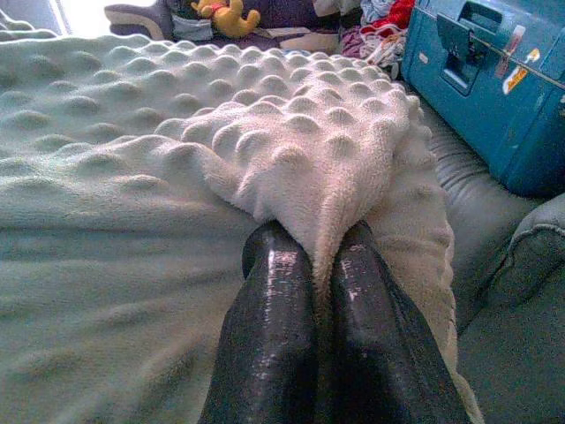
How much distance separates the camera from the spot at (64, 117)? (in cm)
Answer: 13.4
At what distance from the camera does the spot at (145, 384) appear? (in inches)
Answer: 3.0
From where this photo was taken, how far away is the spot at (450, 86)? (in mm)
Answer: 759
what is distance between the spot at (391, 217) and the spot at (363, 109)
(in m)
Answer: 0.051
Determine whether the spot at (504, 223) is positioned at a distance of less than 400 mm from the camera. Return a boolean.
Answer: false
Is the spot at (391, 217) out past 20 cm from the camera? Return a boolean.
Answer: false
